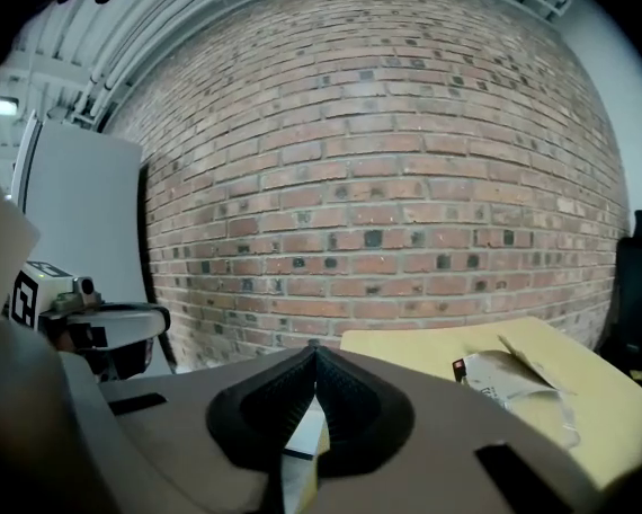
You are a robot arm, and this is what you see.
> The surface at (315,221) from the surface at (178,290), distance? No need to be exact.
64 centimeters
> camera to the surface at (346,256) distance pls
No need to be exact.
42 centimeters
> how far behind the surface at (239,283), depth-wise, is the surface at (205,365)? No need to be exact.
11 centimeters
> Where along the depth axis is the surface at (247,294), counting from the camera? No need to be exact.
50 centimeters
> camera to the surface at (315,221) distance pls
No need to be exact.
42 centimeters
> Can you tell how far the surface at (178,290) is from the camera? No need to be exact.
58 centimeters
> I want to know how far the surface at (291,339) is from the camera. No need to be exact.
48 centimeters
